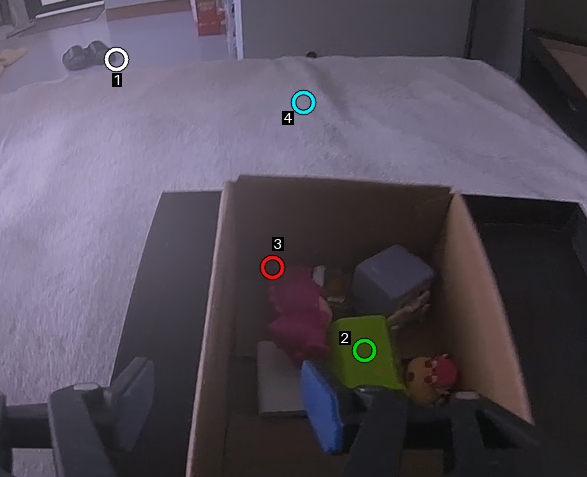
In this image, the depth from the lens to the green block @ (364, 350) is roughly 23.2 cm.
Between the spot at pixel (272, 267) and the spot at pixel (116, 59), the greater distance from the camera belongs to the spot at pixel (116, 59).
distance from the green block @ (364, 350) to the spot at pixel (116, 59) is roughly 195.7 cm
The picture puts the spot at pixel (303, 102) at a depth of 55.6 cm.
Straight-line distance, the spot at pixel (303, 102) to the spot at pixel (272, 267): 31.9 cm.
